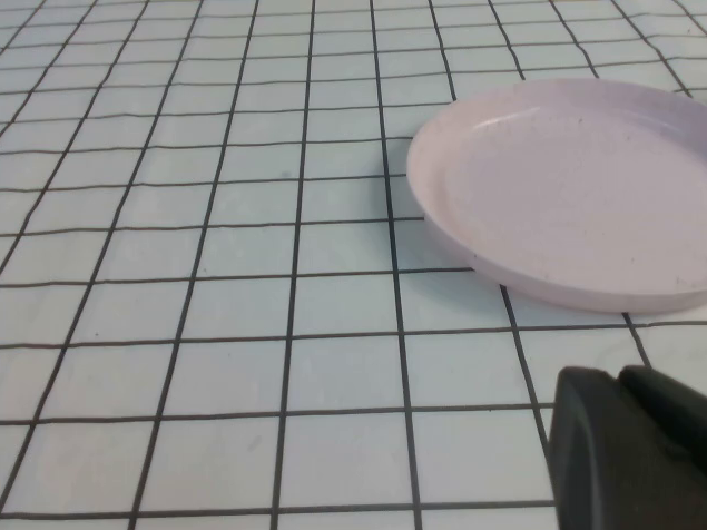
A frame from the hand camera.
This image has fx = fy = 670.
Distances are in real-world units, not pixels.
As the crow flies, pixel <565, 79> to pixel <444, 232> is 16.6 cm.
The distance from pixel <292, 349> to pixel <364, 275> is 5.6 cm.
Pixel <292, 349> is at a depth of 29.3 cm.
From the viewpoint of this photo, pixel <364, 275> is 32.5 cm away.
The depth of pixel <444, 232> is 31.3 cm.
